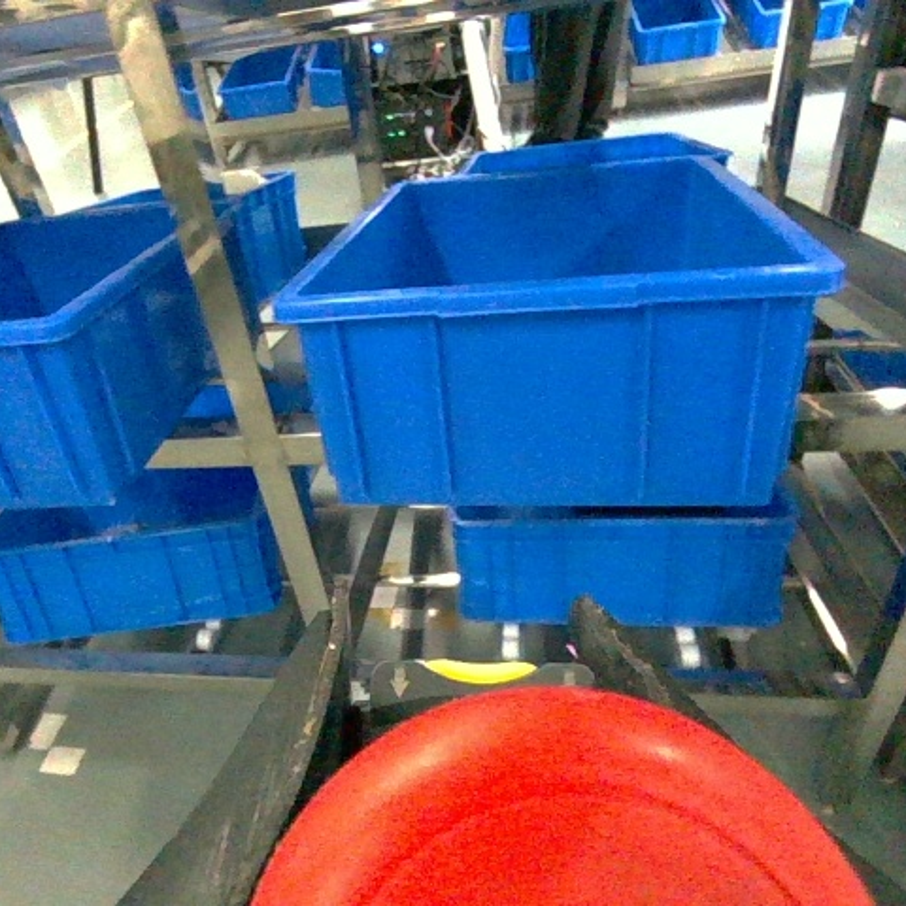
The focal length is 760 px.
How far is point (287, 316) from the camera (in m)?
0.52
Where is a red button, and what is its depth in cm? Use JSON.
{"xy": [559, 812], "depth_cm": 6.5}
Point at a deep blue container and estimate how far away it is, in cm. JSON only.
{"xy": [559, 359], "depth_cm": 51.1}
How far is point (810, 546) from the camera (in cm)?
114.2
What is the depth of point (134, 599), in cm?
111.8
